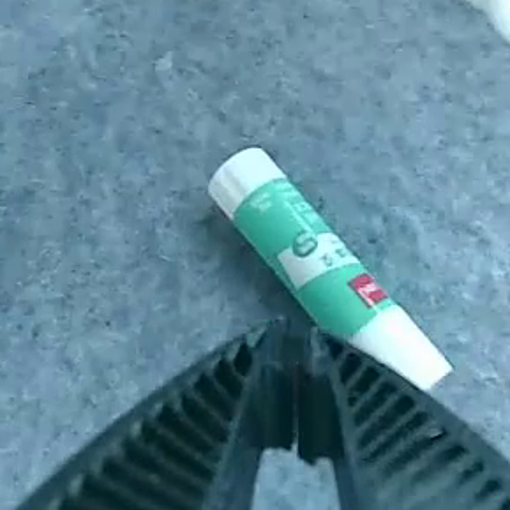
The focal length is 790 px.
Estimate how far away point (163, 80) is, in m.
0.250
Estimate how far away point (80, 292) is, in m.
0.217
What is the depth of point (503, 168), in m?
0.248
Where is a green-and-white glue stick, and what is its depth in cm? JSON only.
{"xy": [283, 226], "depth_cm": 21.1}
